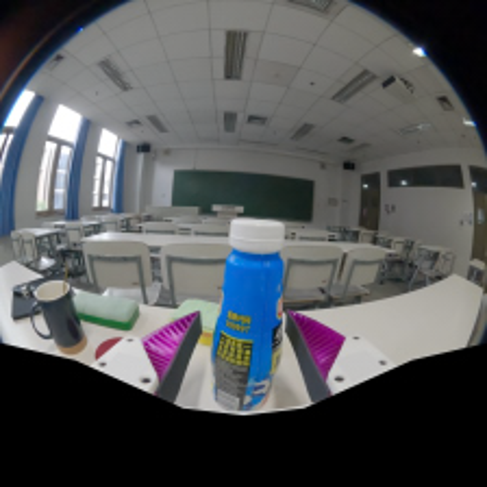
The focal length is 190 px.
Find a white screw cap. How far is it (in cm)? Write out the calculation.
Pixel: (257, 235)
Edge pixels: (232, 233), (283, 240)
Size in the image = sqrt((283 - 232)**2 + (240 - 233)**2) = 51 px
True size ~ 3.4 cm
Depth = focal length * true size / size in the image = 190 * 3.4 / 51 = 12.7 cm
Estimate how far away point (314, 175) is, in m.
5.93
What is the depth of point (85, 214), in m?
3.44
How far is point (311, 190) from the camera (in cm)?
592.1
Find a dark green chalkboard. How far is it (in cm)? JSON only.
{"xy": [242, 190], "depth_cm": 572.5}
